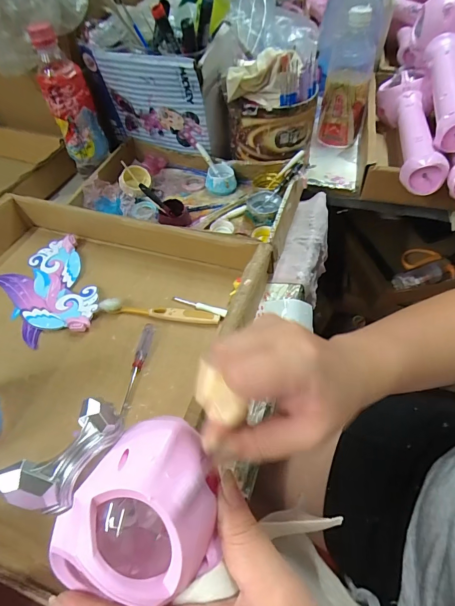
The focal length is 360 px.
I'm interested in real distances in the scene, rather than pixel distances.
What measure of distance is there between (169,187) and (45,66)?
0.214 metres

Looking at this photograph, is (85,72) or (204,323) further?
(85,72)

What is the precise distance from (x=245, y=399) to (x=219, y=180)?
16.76 inches

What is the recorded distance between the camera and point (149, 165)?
57.8 cm

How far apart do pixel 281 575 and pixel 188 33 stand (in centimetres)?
51.3

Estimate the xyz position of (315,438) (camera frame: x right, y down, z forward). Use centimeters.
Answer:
(4.6, 7.1, 18.6)

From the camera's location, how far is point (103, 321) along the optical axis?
1.331ft

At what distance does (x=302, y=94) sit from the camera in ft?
1.569

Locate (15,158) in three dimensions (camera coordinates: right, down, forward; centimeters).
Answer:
(-37.3, -25.5, 62.6)

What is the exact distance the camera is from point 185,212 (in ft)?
1.635

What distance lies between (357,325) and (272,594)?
0.784 metres

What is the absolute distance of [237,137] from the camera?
0.527 meters

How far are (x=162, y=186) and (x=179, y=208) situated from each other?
0.246ft

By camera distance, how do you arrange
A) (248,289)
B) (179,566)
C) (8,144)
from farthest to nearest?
(8,144), (248,289), (179,566)

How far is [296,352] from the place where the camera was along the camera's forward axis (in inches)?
7.10

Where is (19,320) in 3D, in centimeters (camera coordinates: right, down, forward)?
(-24.2, 2.0, 41.3)

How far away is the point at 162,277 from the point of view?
442 mm

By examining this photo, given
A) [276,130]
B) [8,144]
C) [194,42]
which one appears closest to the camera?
[194,42]

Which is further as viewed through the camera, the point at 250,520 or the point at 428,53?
the point at 428,53

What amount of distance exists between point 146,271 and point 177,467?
0.315 metres

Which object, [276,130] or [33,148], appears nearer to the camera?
[276,130]

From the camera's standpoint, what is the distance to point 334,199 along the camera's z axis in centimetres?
56.3

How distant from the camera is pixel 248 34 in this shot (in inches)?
24.22
